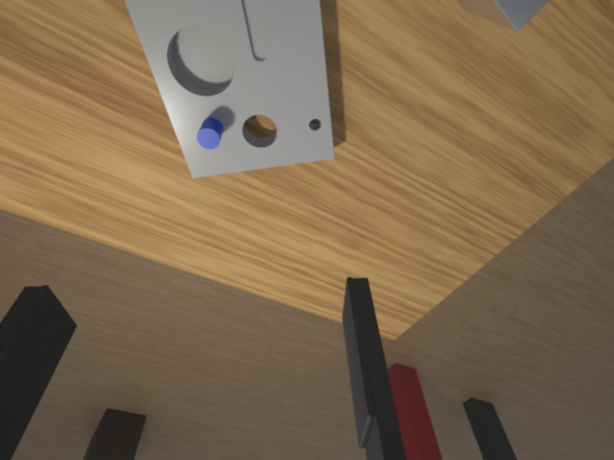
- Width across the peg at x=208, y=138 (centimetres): 2
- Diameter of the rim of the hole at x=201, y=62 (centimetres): 5
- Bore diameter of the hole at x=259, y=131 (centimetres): 3
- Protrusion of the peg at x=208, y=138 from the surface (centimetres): 2
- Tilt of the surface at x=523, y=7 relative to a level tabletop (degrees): 0
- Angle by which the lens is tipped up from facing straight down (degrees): 39
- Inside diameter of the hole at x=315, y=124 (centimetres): 1
